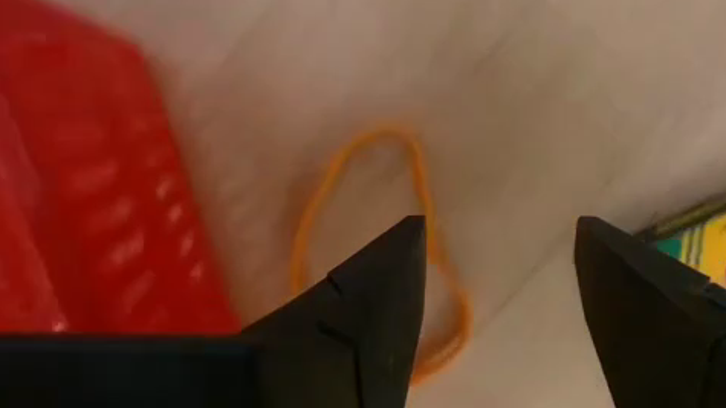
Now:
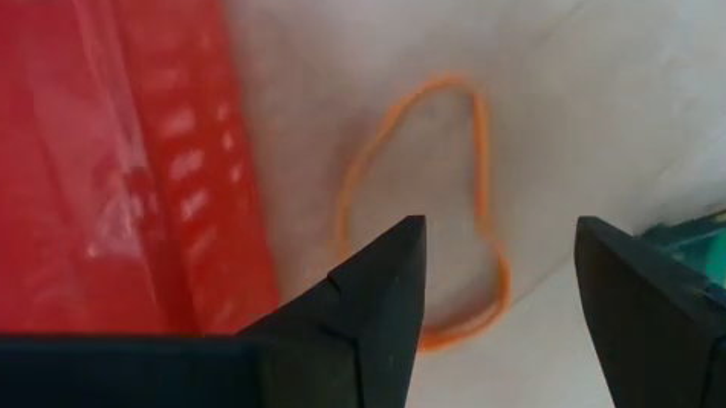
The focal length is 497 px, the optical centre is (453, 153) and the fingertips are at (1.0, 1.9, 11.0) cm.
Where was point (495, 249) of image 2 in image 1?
[451, 286]
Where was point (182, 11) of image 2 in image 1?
[110, 97]
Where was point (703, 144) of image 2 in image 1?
[638, 158]
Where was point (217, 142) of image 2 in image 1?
[161, 218]
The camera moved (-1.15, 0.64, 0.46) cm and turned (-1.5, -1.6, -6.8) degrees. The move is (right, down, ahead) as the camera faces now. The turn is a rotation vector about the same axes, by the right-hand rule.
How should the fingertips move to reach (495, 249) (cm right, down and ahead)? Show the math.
In image 1: (451, 286)
Lens distortion: small
Without the rotation = (451, 286) rotated by (1.5, 1.6, 6.8) degrees = (450, 272)
Shift in x = 450 - 495 = -45 px
Pixels from centre = 450 - 453 = -3 px
Depth = (focal length · move right - pixels from centre · move ahead) / shift = (497 · (-1.15) - (-3) · 0.46) / (-45) = (-571.55 - (-1.38)) / (-45) = -570.17 / (-45) = 12.7 cm
Right of the camera = (x - centre x) · depth / focal length = (495 - 453) · 12.7 / 497 = 1.1 cm
Down from the camera = (y - centre y) · depth / focal length = (249 - 153) · 12.7 / 497 = 2.5 cm
From the fingertips = (right, down, depth) - fingertips = (1.1, 2.5, 12.7) - (1.0, 1.9, 11.0) = (0.1, 0.6, 1.7) cm
Would closing now pinch that exact spot? maybe
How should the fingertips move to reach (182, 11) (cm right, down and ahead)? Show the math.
In image 1: (110, 97)
Lens distortion: small
Without the rotation = (110, 97) rotated by (1.5, 1.6, 6.8) degrees = (138, 46)
Shift in x = 138 - 182 = -44 px
Pixels from centre = 138 - 453 = -315 px
Depth = (focal length · move right - pixels from centre · move ahead) / shift = (497 · (-1.15) - (-315) · 0.46) / (-44) = (-571.55 - (-144.9)) / (-44) = -426.65 / (-44) = 9.7 cm
Right of the camera = (x - centre x) · depth / focal length = (182 - 453) · 9.7 / 497 = -5.3 cm
Down from the camera = (y - centre y) · depth / focal length = (11 - 153) · 9.7 / 497 = -2.8 cm
From the fingertips = (right, down, depth) - fingertips = (-5.3, -2.8, 9.7) - (1.0, 1.9, 11.0) = (-6.3, -4.7, -1.3) cm
Would closing now pinch that exact spot? no
